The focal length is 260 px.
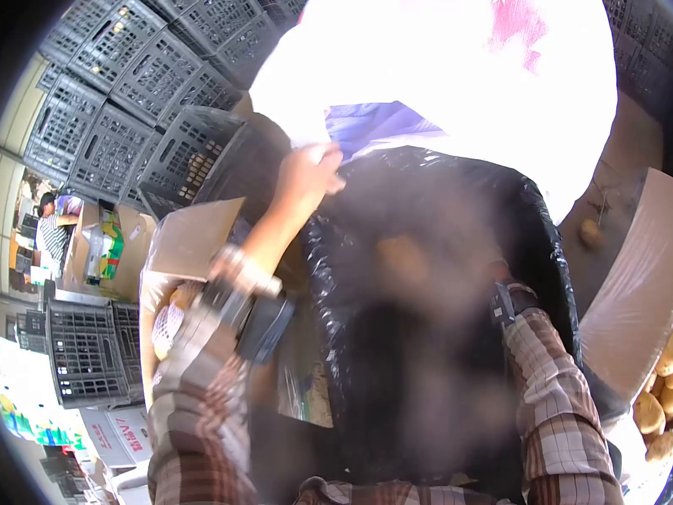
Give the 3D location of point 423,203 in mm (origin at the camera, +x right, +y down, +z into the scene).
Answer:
(164, -96, 470)

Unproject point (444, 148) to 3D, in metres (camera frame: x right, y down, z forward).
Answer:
(0.153, -0.156, 0.334)

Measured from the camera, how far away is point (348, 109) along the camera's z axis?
45.1cm

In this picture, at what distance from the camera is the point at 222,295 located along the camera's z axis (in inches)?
8.86

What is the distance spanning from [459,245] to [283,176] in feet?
1.209

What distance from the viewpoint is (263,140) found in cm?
53.3

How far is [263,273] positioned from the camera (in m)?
0.253

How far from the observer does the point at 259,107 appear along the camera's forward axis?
33.8 centimetres

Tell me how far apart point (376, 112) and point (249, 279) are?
398 millimetres

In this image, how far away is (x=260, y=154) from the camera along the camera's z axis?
1.774 ft

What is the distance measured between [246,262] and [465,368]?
517 mm

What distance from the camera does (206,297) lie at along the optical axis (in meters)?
0.225

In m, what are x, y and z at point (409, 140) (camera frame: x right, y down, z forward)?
(0.105, -0.169, 0.349)

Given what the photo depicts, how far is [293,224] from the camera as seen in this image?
0.900 feet

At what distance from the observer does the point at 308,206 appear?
0.281m
